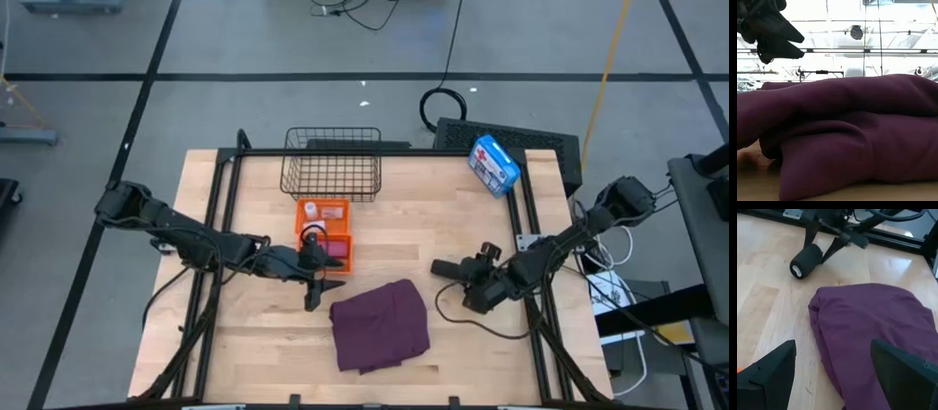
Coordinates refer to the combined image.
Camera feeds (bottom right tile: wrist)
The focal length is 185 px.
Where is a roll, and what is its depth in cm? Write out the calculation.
Pixel: (805, 261)
Endpoints: (798, 253), (814, 269)
Span in the image = √((814 − 798)² + (269 − 253)²) = 23 px
True span ≈ 4.3 cm
Depth = focal length × true span / span in the image = 185 × 4.3 / 23 = 34.6 cm
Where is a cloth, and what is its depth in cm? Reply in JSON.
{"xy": [883, 334], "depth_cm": 22.6}
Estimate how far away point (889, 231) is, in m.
0.630
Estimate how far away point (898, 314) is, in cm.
26.5
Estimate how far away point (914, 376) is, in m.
0.067
